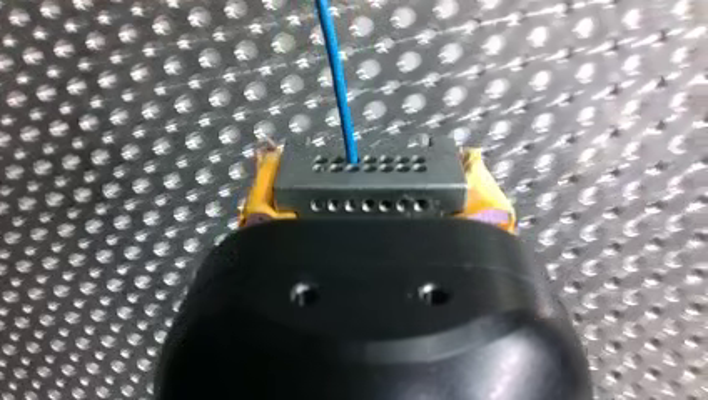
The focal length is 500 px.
Question: I'd like the distance from the camera to the connector at pixel column 371, row 170. Give it in m. Number only.
Answer: 0.119

Question: Please identify which of pixel column 334, row 239 and pixel column 154, row 265 is nearest the camera.
Answer: pixel column 334, row 239

Question: How far away does pixel column 202, row 125 sit from the point where this was shot, in m? Number only.
Answer: 0.272

Question: Length of the straight line joining pixel column 244, row 304 and pixel column 551, row 312, in m? Number only.
Answer: 0.046

Question: Is pixel column 244, row 304 nearer to the point the photo was taken from than pixel column 525, row 29? Write 1 for yes and 0 for no.
Answer: 1

Question: For this image, determine the depth of pixel column 551, row 312. Give it in m. Number only.
Answer: 0.076

Question: For this image, determine the depth of pixel column 673, row 267. Give it in m. Number only.
Answer: 0.258

